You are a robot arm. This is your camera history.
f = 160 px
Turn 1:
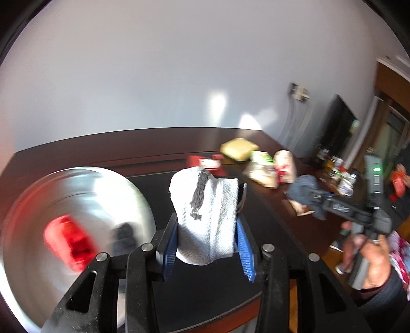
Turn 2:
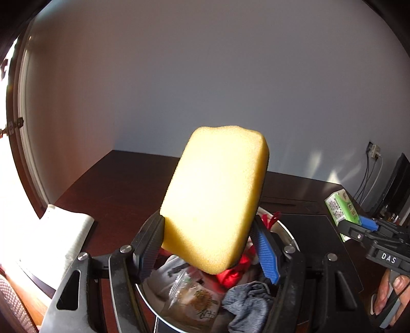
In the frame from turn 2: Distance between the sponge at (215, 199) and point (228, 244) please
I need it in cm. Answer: It comes to 3.0 cm.
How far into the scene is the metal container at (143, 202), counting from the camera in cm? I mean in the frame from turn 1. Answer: Roughly 18.7 cm.
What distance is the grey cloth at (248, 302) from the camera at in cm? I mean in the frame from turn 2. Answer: Looks like 14.7 cm.
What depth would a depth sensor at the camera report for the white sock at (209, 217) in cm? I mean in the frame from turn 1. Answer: Roughly 10.8 cm from the viewpoint.
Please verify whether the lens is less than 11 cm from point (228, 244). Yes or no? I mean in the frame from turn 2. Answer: yes
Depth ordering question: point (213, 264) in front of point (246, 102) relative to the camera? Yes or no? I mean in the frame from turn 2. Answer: yes
